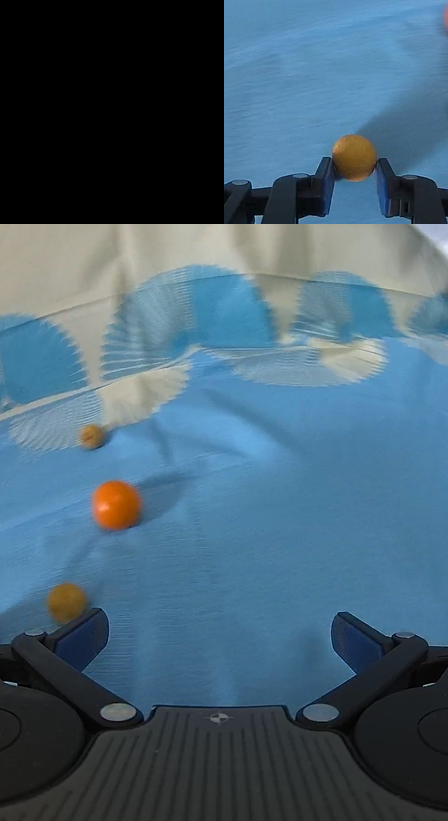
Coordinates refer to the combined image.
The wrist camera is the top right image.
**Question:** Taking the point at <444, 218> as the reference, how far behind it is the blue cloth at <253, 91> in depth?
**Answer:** 125 mm

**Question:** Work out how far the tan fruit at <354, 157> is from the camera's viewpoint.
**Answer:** 137 mm

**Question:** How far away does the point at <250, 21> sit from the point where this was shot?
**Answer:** 227 mm

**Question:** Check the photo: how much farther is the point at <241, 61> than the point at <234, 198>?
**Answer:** 124 mm

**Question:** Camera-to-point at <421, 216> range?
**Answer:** 74 mm

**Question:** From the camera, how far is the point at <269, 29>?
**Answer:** 222 mm

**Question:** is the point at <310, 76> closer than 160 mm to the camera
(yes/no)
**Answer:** no

